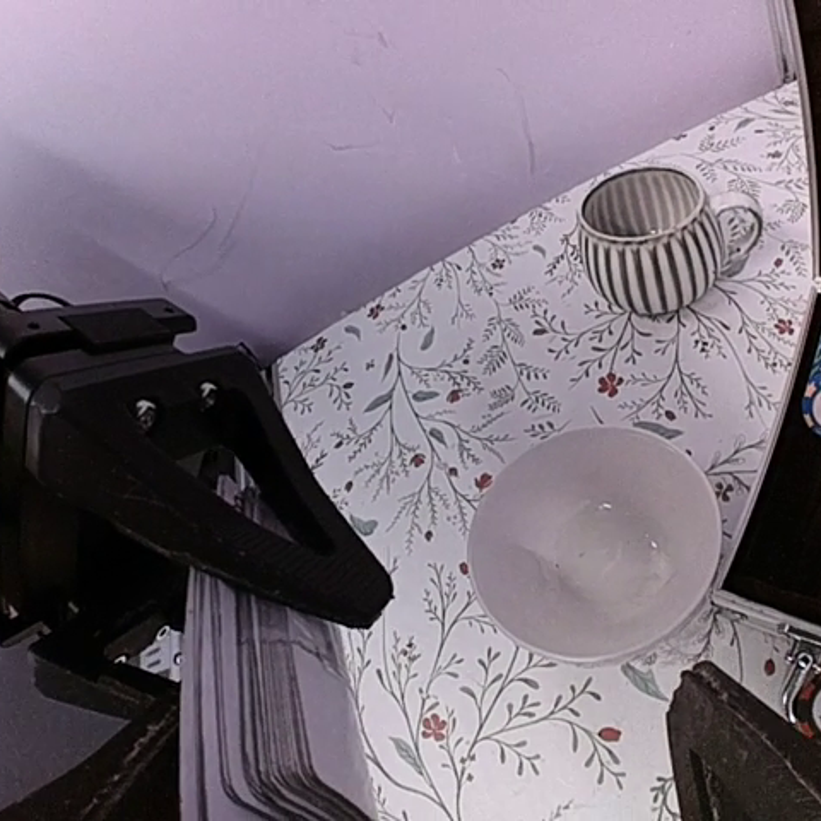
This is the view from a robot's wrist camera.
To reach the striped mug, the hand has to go right.
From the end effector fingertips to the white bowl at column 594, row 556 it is 21.7 cm.
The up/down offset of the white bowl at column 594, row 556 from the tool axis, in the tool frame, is 10.9 cm down.
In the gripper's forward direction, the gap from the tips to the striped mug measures 27.7 cm.
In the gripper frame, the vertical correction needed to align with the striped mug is 4.1 cm up.
